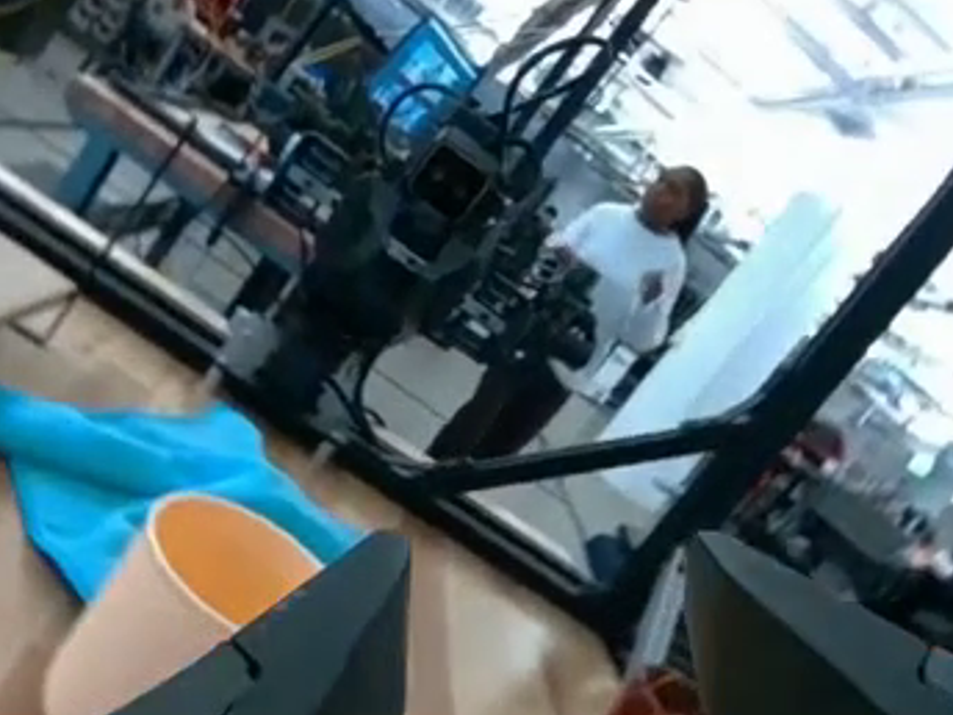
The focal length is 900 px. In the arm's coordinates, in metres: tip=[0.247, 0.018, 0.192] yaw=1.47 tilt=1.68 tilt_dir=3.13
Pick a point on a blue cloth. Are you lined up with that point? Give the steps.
Blue cloth: pixel (98, 464)
Spot straight below the gripper: below the picture
Gap right in the picture ≈ -0.127 m
Gap up in the picture ≈ 0.364 m
Picture right, in the arm's axes = (cos(yaw), sin(yaw)) = (cos(1.47), sin(1.47)) = (0.101, 0.995)
Picture up, in the arm's axes = (-sin(yaw), cos(yaw)) = (-0.995, 0.101)
Move = gap right · picture right + gap up · picture up = -0.127 · (0.101, 0.995) + 0.364 · (-0.995, 0.101) = (-0.375, -0.090) m
Goal = tip + move = (0.247, 0.018) + (-0.375, -0.090) = (-0.128, -0.072) m
Distance to move = √((-0.375)² + (-0.090)²) = 0.386 m
Lined up (within 0.02 m)? 0.386 ≥ 0.02, so no
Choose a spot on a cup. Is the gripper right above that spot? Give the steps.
Cup: pixel (214, 563)
Spot straight below the gripper: below the picture
Gap right in the picture ≈ -0.041 m
Gap up in the picture ≈ 0.240 m
Picture right, in the arm's axes = (cos(yaw), sin(yaw)) = (cos(1.47), sin(1.47)) = (0.101, 0.995)
Picture up, in the arm's axes = (-sin(yaw), cos(yaw)) = (-0.995, 0.101)
Move = gap right · picture right + gap up · picture up = -0.041 · (0.101, 0.995) + 0.240 · (-0.995, 0.101) = (-0.243, -0.017) m
Goal = tip + move = (0.247, 0.018) + (-0.243, -0.017) = (0.004, 0.001) m
Distance to move = √((-0.243)² + (-0.017)²) = 0.244 m
Lined up (within 0.02 m)? 0.244 ≥ 0.02, so no
